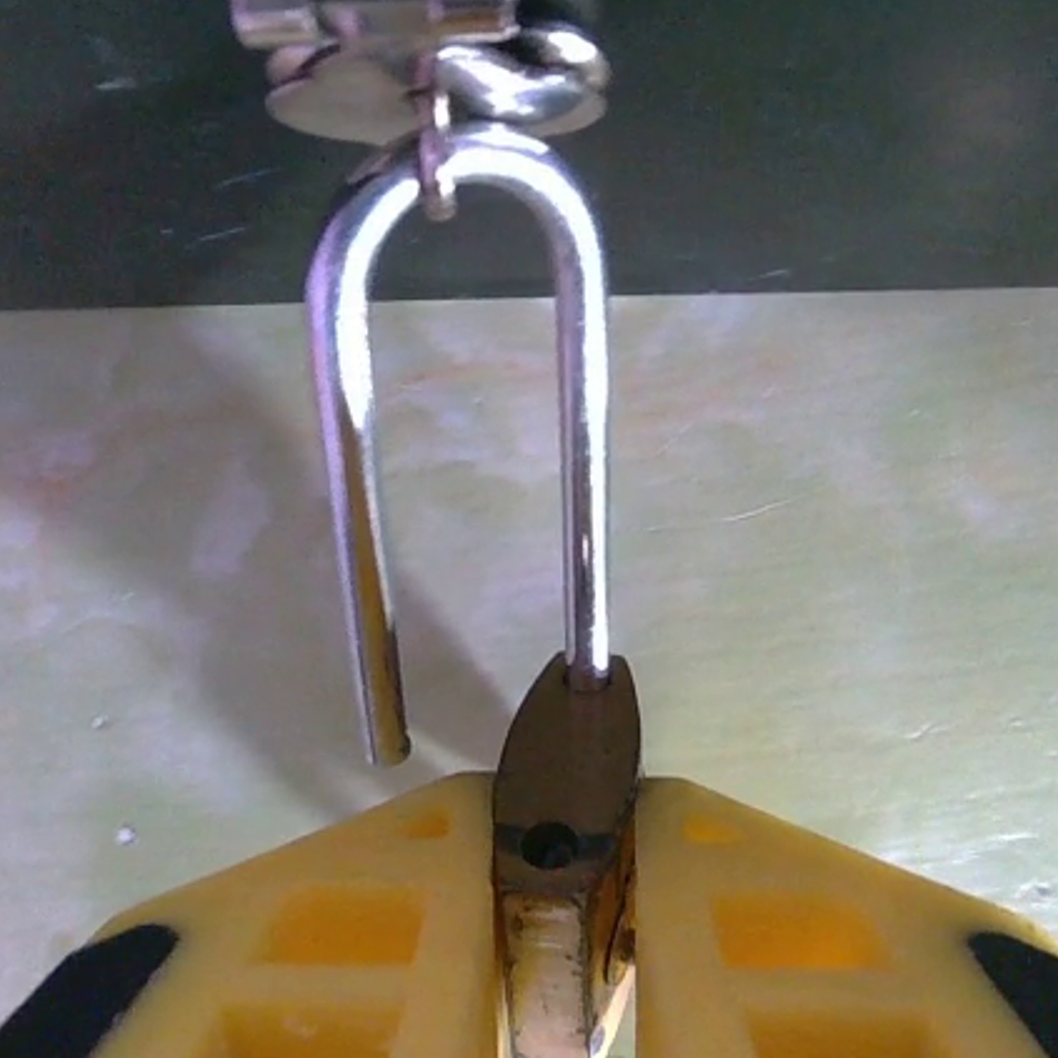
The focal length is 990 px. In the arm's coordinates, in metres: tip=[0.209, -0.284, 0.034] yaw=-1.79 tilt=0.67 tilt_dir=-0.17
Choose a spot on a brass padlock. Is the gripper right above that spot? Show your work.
Brass padlock: pixel (569, 771)
Going straight down, the gripper lands at: (566, 771)
Gap right in the picture ~ 0.001 m
Gap up in the picture ~ 0.002 m
Picture right, in the arm's axes = (cos(yaw), sin(yaw)) = (cos(-1.79), sin(-1.79)) = (-0.217, -0.976)
Picture up, in the arm's axes = (-sin(yaw), cos(yaw)) = (0.976, -0.217)
Move = gap right * picture right + gap up * picture up = 0.001 * (-0.217, -0.976) + 0.002 * (0.976, -0.217) = (0.002, -0.001) m
Target = tip + move = (0.209, -0.284) + (0.002, -0.001) = (0.211, -0.285) m
Distance to move = sqrt(0.002**2 + (-0.001)**2) = 0.002 m
Lined up (within 0.02 m)? 0.002 < 0.02, so yes
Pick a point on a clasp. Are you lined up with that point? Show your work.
Clasp: pixel (411, 61)
Going straight down, the gripper lands at: (566, 771)
Gap right in the picture ~ -0.008 m
Gap up in the picture ~ 0.051 m
Picture right, in the arm's axes = (cos(yaw), sin(yaw)) = (cos(-1.79), sin(-1.79)) = (-0.217, -0.976)
Picture up, in the arm's axes = (-sin(yaw), cos(yaw)) = (0.976, -0.217)
Move = gap right * picture right + gap up * picture up = -0.008 * (-0.217, -0.976) + 0.051 * (0.976, -0.217) = (0.052, -0.003) m
Target = tip + move = (0.209, -0.284) + (0.052, -0.003) = (0.261, -0.287) m
Distance to move = sqrt(0.052**2 + (-0.003)**2) = 0.052 m
Lined up (within 0.02 m)? 0.052 >= 0.02, so no
